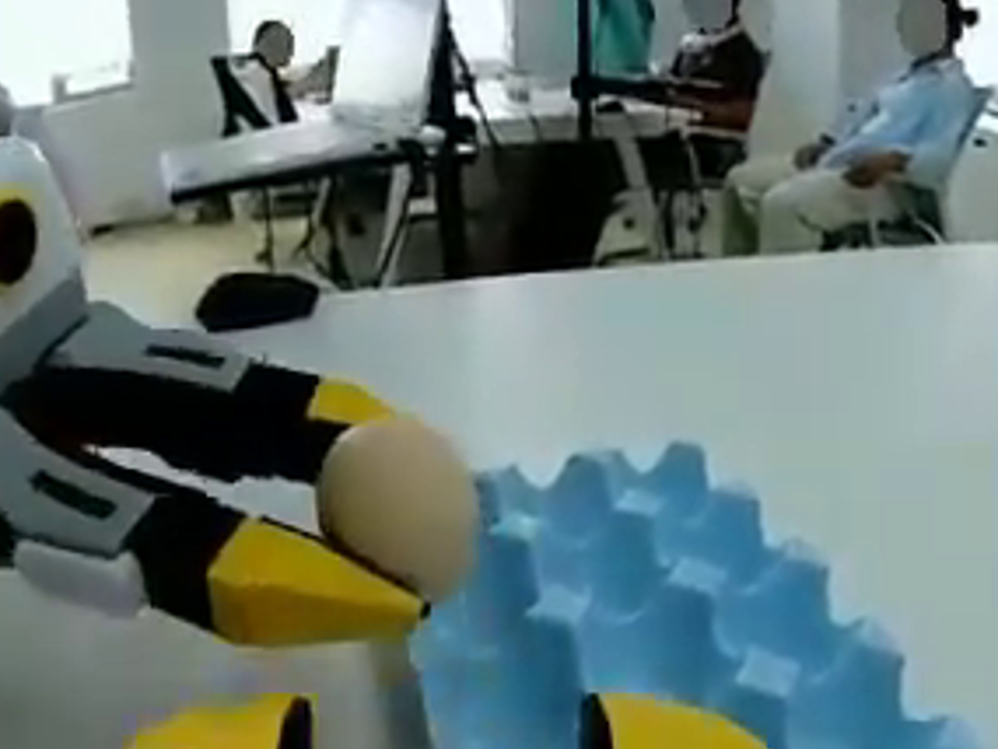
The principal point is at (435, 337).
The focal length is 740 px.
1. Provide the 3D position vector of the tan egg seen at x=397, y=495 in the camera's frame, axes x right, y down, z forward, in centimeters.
[-1.1, 3.2, 16.4]
